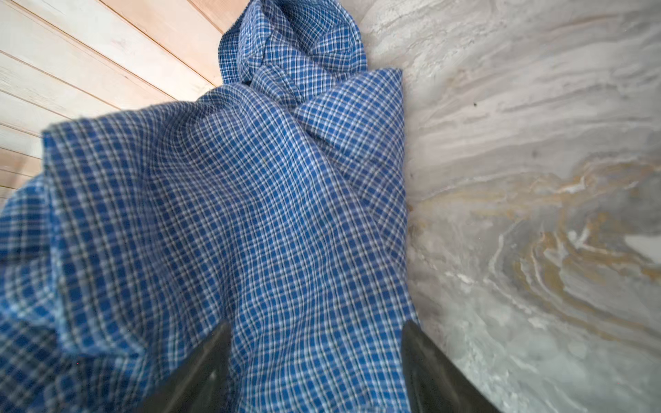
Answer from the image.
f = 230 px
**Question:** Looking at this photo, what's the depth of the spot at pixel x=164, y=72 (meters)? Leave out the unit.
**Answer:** 0.338

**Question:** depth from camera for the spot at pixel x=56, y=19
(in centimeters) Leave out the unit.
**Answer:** 26.7

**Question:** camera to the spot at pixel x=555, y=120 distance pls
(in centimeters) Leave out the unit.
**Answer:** 12.5

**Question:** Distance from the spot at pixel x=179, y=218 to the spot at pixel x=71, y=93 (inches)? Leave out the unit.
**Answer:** 15.1

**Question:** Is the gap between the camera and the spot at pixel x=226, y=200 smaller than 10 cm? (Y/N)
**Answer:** N

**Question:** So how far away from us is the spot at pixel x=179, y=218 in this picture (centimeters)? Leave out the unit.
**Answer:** 13.4

